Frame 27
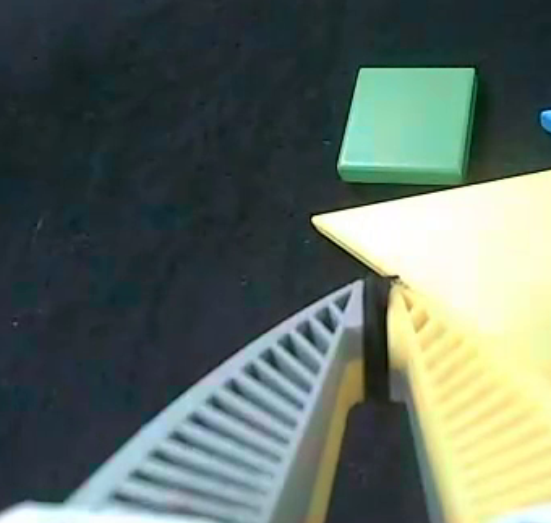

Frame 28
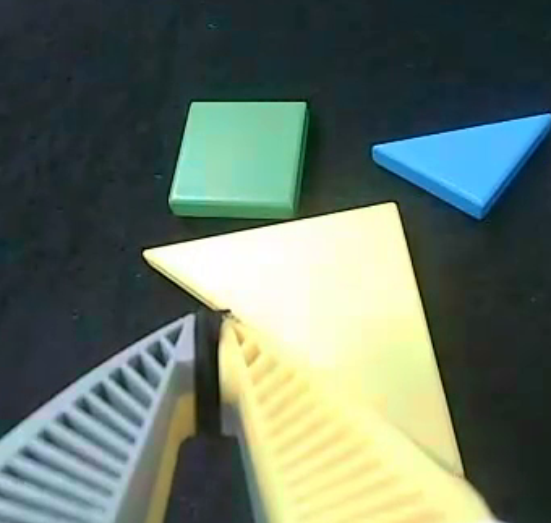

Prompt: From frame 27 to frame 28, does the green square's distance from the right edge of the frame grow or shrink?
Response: Grow.

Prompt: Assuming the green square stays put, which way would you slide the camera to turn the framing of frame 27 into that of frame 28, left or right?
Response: Right.

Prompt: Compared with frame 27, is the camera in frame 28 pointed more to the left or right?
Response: Right.

